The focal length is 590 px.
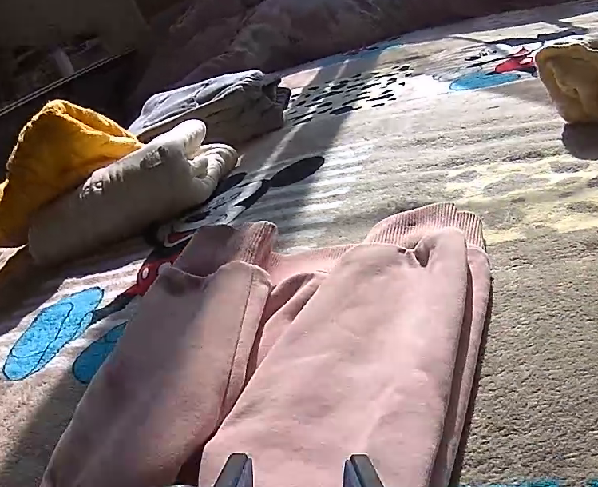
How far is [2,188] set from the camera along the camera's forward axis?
1.999 feet

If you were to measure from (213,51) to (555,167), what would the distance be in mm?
1345

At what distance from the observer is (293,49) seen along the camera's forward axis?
1443 mm

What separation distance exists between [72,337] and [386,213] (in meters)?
0.244

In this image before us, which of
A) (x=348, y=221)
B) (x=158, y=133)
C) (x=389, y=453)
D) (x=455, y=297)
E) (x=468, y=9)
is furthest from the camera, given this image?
(x=468, y=9)

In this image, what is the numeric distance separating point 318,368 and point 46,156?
18.87 inches

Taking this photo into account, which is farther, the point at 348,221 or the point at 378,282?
the point at 348,221

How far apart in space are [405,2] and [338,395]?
132.3cm

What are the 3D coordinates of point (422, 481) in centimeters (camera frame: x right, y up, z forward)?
(4.1, -7.6, 17.9)

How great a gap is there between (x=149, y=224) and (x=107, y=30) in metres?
1.676

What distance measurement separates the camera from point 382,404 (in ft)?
0.703

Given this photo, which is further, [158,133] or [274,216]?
[158,133]

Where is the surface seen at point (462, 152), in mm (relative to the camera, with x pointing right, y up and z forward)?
(134, 78, 479)

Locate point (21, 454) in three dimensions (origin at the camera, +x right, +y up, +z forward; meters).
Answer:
(-0.158, -0.115, 0.295)

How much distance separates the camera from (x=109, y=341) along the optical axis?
0.383 meters

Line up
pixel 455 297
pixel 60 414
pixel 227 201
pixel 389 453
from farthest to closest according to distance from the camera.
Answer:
pixel 227 201 > pixel 60 414 > pixel 455 297 > pixel 389 453

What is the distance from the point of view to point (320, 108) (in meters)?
0.843

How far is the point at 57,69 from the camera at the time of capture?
1802 mm

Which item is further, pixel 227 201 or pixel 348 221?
pixel 227 201

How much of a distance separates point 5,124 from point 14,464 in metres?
1.471

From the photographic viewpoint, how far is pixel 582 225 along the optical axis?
1.059 ft

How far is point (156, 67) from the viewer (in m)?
1.754

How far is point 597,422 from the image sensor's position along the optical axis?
194 mm
